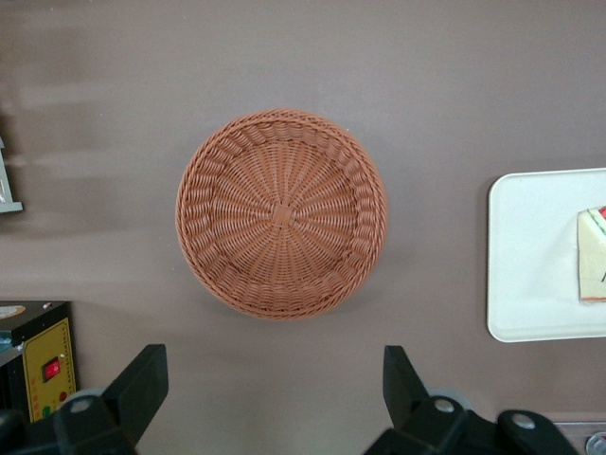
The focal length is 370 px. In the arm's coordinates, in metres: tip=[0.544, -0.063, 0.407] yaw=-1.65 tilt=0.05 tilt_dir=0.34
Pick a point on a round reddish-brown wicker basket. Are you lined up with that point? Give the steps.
Round reddish-brown wicker basket: pixel (282, 206)
Going straight down, the gripper lands at: (301, 235)
Error right in the picture ≈ -0.028 m
Error up in the picture ≈ 0.045 m
Picture right, in the arm's axes = (cos(yaw), sin(yaw)) = (cos(-1.65), sin(-1.65)) = (-0.079, -0.997)
Picture up, in the arm's axes = (-sin(yaw), cos(yaw)) = (0.997, -0.079)
Move = error right × picture right + error up × picture up = -0.028 × (-0.079, -0.997) + 0.045 × (0.997, -0.079) = (0.047, 0.024) m
New position = tip + move = (0.544, -0.063) + (0.047, 0.024) = (0.591, -0.039) m
Distance to move = √(0.047² + 0.024²) = 0.053 m
Lined up (within 0.02 m)? 0.053 ≥ 0.02, so no
